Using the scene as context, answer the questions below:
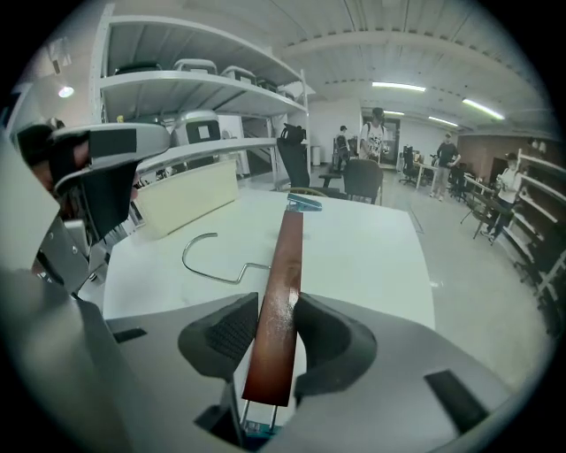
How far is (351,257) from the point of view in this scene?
7.73 inches

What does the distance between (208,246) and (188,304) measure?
132 millimetres

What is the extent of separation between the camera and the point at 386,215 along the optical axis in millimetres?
293

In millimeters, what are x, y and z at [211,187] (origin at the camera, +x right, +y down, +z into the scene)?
(-222, -131, 387)

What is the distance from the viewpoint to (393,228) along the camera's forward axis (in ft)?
0.807

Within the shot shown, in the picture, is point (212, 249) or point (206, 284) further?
point (212, 249)

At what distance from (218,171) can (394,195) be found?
331.6 cm

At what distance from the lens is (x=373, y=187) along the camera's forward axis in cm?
123.7

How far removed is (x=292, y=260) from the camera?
0.412 feet

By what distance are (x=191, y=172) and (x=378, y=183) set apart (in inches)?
62.27

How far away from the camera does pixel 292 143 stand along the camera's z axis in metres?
1.075

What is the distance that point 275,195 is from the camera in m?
0.481

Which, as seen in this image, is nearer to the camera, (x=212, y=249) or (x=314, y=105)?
(x=212, y=249)

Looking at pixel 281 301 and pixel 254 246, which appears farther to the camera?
pixel 254 246

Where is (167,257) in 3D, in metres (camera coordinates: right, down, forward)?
(-0.243, 0.064, 0.230)

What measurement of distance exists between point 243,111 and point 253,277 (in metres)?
1.718

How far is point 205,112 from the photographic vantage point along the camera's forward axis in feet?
2.061
